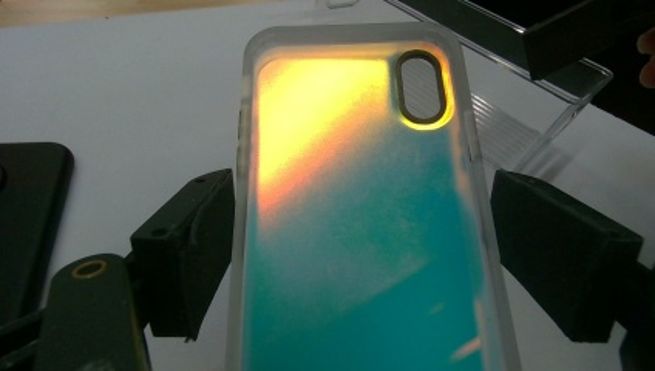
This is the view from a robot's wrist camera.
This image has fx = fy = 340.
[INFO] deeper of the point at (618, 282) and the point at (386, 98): The point at (386, 98).
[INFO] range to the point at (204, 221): 7 centimetres.
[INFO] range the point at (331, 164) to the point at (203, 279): 4 centimetres.
